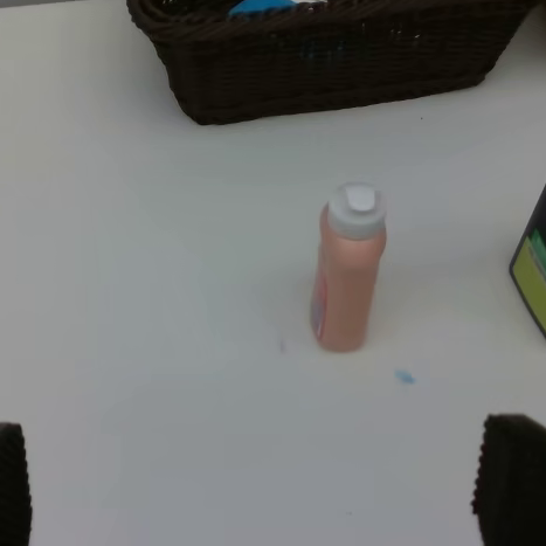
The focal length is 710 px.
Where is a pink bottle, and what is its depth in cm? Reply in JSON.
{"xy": [353, 218], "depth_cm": 34.2}
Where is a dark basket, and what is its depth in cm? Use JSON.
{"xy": [379, 43], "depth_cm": 49.7}
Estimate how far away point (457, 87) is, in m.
0.556
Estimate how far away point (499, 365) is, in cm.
41.9
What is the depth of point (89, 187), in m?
0.509
